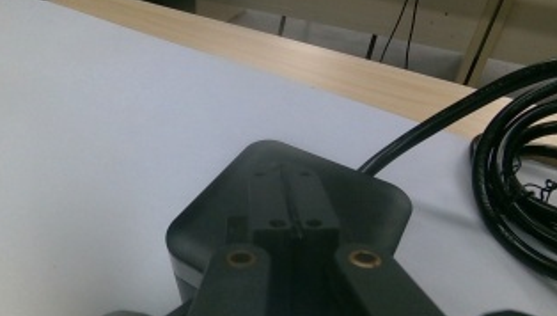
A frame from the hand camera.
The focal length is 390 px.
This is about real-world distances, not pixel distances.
For the log: distance between the point at (426, 15) and the point at (515, 304)? Reply in plain English.
Straight-line distance, the point at (426, 15) to the point at (515, 304): 48.2 inches.
From where this photo was taken, how far away is the point at (426, 15)? Reply in plain English.
In camera coordinates, the point at (426, 15) has a depth of 48.3 inches.
In this picture, how far from the camera is the point at (431, 61)? Reply in plain English.
The photo places the point at (431, 61) at a depth of 51.5 inches.
